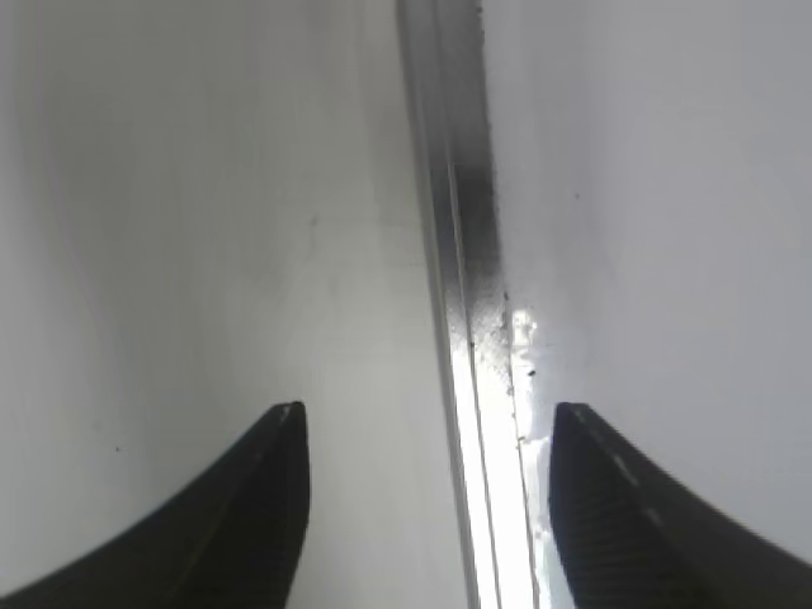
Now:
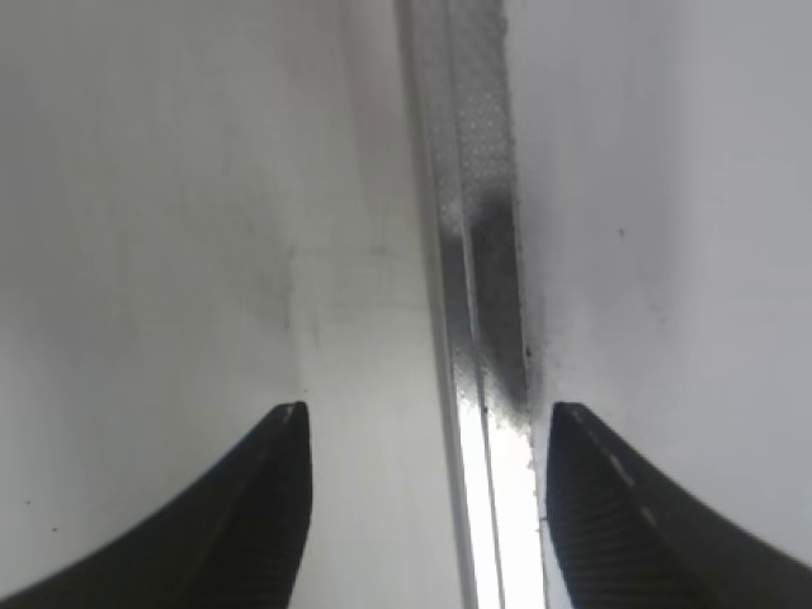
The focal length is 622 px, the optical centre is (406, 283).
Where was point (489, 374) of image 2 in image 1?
[474, 316]
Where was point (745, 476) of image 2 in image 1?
[688, 401]
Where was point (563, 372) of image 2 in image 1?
[535, 313]
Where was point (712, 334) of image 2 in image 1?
[654, 280]
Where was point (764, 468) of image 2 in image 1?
[704, 395]
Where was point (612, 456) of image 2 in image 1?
on the gripper
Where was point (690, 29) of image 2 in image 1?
[626, 36]
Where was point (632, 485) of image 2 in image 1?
on the gripper
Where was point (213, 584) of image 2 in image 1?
on the gripper
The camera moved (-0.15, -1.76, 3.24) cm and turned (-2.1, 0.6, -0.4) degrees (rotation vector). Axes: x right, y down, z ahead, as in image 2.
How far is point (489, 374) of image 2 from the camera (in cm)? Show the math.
Same point in image 1: (474, 316)
Lens distortion: small
Without the rotation = (474, 316) rotated by (2.1, -0.6, 0.4) degrees = (467, 294)
Shift in y = 294 - 374 = -80 px
Pixels from centre = 294 - 283 = 11 px
Depth = (focal length * move down - pixels from centre * move ahead) / shift = (622 * (-1.76) - 11 * 3.24) / (-80) = (-1094.72 - 35.64) / (-80) = -1130.36 / (-80) = 14.1 cm
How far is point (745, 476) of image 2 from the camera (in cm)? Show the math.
Same point in image 1: (688, 401)
Lens distortion: small
Without the rotation = (688, 401) rotated by (2.1, -0.6, 0.4) degrees = (678, 379)
Shift in y = 379 - 476 = -97 px
Pixels from centre = 379 - 283 = 96 px
Depth = (focal length * move down - pixels from centre * move ahead) / shift = (622 * (-1.76) - 96 * 3.24) / (-97) = (-1094.72 - 311.04) / (-97) = -1405.76 / (-97) = 14.5 cm
